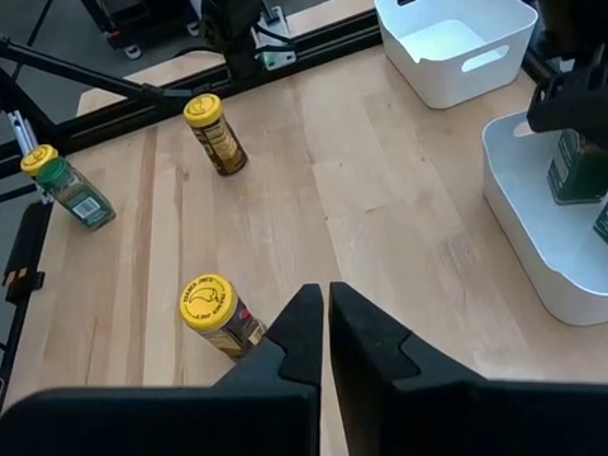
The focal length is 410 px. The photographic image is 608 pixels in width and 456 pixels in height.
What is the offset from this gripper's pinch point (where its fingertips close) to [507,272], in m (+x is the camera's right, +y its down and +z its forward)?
(0.191, 0.024, 0.295)

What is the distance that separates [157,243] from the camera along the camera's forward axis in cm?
53.6

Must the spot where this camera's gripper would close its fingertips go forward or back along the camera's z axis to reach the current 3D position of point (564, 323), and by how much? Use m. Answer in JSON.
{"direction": "forward", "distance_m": 0.258}

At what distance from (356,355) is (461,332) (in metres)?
0.344

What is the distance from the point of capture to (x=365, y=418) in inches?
2.84

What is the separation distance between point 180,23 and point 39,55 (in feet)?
7.607

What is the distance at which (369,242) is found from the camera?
0.460 m

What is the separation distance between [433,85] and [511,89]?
0.106 m

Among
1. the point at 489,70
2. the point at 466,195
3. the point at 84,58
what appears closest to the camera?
the point at 466,195

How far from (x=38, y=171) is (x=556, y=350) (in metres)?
0.610

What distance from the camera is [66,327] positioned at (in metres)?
0.496

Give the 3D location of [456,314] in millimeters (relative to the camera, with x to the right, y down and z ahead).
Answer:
(143, 82, 393)

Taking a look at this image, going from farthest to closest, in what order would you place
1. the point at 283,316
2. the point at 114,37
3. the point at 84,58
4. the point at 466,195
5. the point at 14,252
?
the point at 84,58
the point at 114,37
the point at 14,252
the point at 466,195
the point at 283,316

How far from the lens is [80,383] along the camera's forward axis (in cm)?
44.7

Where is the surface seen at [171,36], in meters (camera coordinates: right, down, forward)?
(-0.869, -1.254, 2.628)

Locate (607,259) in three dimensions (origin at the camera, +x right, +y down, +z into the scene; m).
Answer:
(0.276, 0.028, 0.386)

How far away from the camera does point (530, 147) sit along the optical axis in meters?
0.440

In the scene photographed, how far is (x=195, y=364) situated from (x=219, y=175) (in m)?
0.268

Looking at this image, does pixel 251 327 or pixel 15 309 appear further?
pixel 15 309

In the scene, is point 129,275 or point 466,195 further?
point 129,275

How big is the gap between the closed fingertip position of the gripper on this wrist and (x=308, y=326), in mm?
31

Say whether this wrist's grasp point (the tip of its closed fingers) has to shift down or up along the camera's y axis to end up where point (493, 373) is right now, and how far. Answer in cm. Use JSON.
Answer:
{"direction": "down", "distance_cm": 10.5}

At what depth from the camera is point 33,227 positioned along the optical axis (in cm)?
61.5

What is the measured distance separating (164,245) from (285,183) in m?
0.180

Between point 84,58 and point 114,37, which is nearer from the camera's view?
point 114,37

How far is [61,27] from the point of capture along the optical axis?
3215 mm

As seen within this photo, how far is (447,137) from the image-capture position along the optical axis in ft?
1.701
